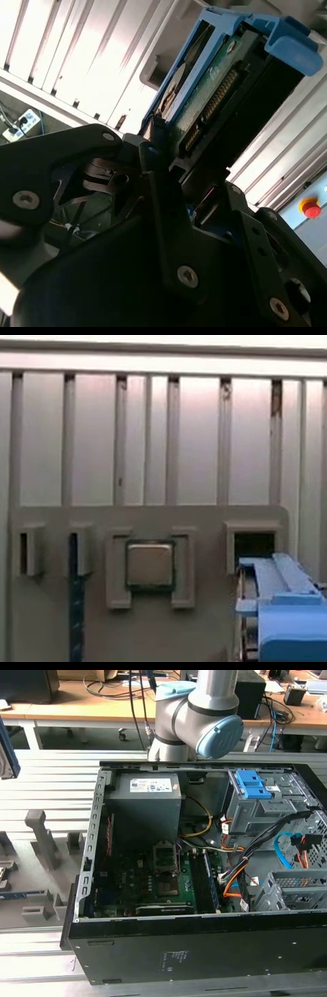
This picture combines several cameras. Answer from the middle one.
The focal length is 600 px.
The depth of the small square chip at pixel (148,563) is 44.3 centimeters.
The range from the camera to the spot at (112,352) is 46.7 centimeters.
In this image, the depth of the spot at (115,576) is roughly 44.8 centimeters.
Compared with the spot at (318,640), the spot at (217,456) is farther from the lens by 34.5 centimeters.
